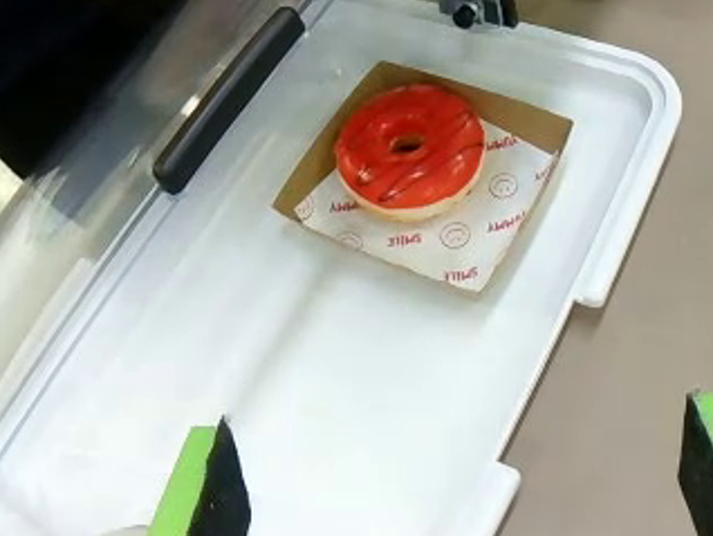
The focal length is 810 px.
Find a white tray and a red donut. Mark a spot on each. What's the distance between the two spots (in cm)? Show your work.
White tray: at (375, 386), depth ≈ 43.9 cm
Red donut: at (409, 146), depth ≈ 49.5 cm
Gap across the image ≈ 13.6 cm
Depth gap = 49.5 - 43.9 = 5.6 cm
Straight-line distance = √(gap across the image² + depth gap²) = √(13.6² + 5.6²) = 14.7 cm
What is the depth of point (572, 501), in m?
0.393
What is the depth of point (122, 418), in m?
0.446
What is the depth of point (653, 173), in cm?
46.9
